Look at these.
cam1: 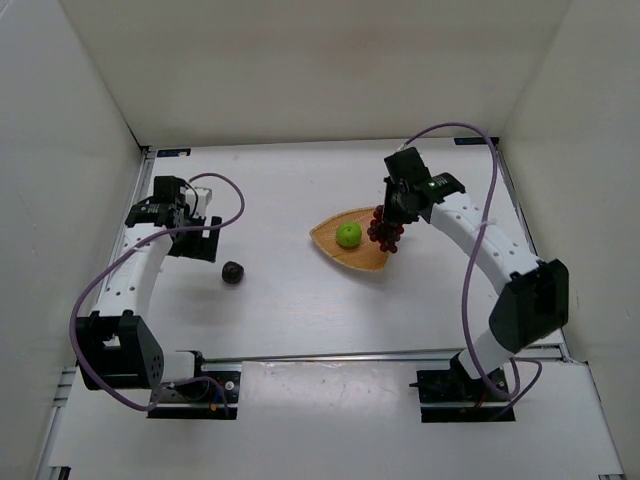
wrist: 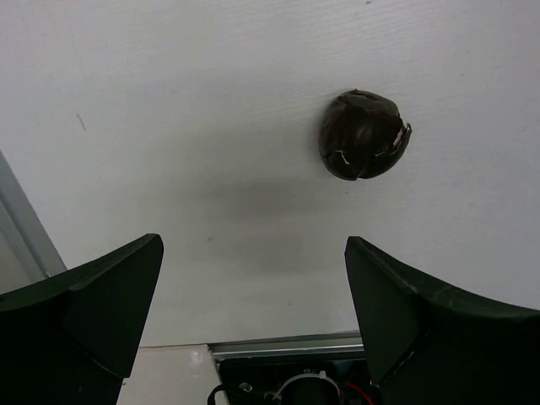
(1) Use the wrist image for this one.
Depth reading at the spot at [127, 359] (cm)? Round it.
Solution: 12 cm
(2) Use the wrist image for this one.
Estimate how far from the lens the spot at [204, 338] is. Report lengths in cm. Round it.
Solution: 36 cm
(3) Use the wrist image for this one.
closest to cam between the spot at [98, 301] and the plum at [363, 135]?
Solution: The spot at [98, 301]
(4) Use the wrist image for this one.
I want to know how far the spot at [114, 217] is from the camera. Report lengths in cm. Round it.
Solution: 30 cm
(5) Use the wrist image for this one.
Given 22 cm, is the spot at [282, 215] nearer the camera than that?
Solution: Nope
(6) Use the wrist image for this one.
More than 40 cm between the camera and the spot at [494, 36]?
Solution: Nope
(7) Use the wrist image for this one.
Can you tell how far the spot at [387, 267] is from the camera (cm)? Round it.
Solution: 10 cm
